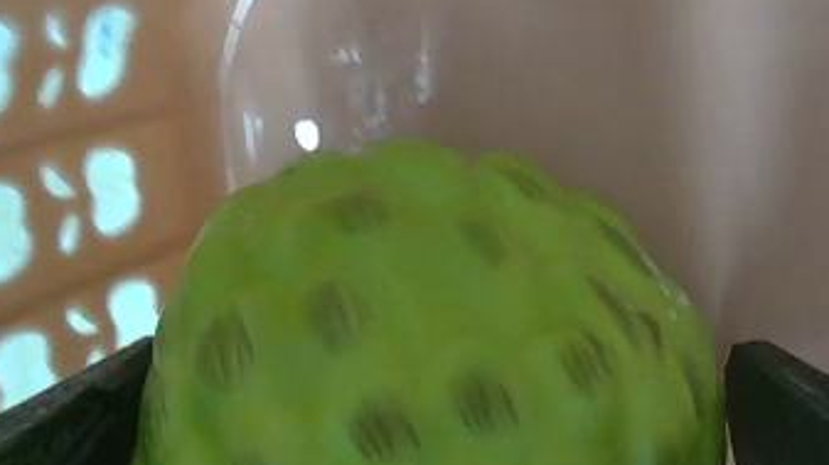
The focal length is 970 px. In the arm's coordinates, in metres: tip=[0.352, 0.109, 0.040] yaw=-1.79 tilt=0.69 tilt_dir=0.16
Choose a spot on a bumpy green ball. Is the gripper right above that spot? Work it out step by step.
Bumpy green ball: at (434, 449)
Going straight down, the gripper lands at: (455, 365)
Gap right in the picture ≈ 0.011 m (as if seen from straight overhead; perspective puts the point's pixel left of the landing spot)
Gap up in the picture ≈ 0.007 m (as if seen from straight overhead; perspective puts the point's pixel below the landing spot)
Picture right, in the arm's axes = (cos(yaw), sin(yaw)) = (cos(-1.79), sin(-1.79)) = (-0.217, -0.976)
Picture up, in the arm's axes = (-sin(yaw), cos(yaw)) = (0.976, -0.217)
Move = gap right × picture right + gap up × picture up = 0.011 × (-0.217, -0.976) + 0.007 × (0.976, -0.217) = (0.004, -0.012) m
New position = tip + move = (0.352, 0.109) + (0.004, -0.012) = (0.356, 0.097) m
Length of the move = √(0.004² + (-0.012)²) = 0.013 m
Lined up (within 0.02 m)? 0.013 < 0.02, so yes
